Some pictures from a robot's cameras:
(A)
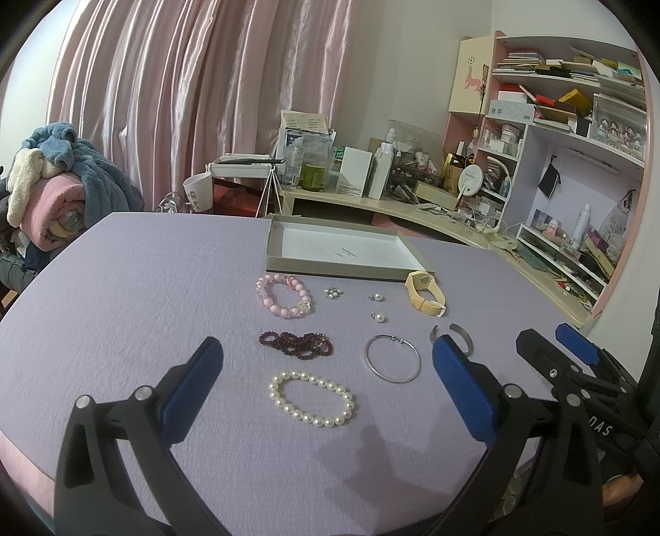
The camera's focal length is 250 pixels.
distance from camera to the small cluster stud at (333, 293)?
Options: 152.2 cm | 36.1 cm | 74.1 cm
36.1 cm
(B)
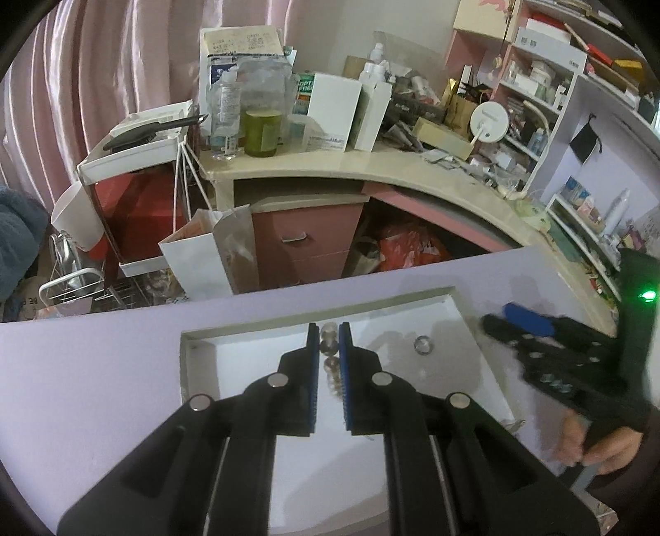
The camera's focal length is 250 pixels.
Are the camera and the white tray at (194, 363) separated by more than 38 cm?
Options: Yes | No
No
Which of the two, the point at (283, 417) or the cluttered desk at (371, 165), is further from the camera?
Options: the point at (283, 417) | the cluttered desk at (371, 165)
the cluttered desk at (371, 165)
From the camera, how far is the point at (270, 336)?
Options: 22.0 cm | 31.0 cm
22.0 cm
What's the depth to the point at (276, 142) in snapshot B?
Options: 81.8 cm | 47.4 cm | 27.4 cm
47.4 cm
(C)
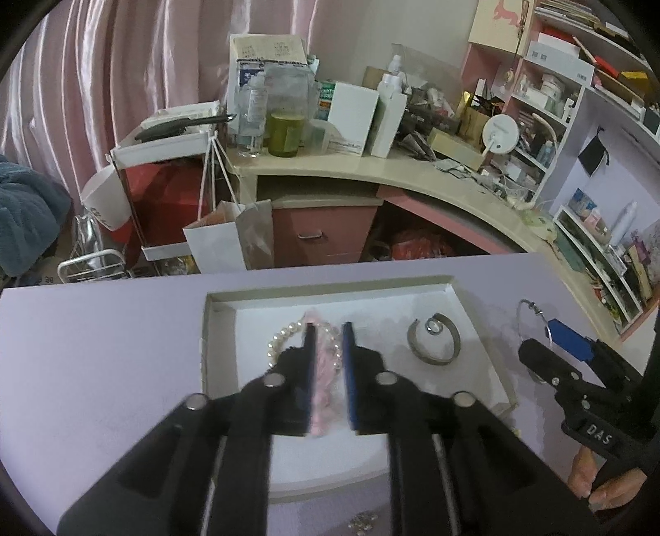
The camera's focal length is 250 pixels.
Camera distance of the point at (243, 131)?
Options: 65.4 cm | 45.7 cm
45.7 cm
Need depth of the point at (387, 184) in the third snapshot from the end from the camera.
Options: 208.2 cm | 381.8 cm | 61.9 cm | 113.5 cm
113.5 cm
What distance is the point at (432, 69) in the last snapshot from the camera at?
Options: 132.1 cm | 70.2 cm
70.2 cm
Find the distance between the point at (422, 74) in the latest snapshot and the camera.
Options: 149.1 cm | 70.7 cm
70.7 cm
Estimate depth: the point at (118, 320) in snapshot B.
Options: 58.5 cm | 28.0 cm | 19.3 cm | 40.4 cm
19.3 cm
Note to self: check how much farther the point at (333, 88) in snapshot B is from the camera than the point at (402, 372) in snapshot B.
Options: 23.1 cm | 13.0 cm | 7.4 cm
23.1 cm
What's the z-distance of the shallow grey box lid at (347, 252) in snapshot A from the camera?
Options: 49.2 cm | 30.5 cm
49.2 cm
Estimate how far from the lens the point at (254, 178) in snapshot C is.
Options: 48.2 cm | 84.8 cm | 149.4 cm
48.2 cm
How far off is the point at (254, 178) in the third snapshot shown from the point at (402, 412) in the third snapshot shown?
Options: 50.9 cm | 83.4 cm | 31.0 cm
50.9 cm
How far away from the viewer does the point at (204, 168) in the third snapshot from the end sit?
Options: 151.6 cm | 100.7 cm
100.7 cm
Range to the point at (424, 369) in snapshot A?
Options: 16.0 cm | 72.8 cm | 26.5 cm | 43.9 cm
26.5 cm
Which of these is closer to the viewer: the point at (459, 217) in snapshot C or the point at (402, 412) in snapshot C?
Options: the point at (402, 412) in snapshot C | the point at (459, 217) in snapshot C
the point at (402, 412) in snapshot C
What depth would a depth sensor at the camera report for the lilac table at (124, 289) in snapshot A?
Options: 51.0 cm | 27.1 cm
27.1 cm
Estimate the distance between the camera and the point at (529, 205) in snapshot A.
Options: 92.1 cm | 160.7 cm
92.1 cm
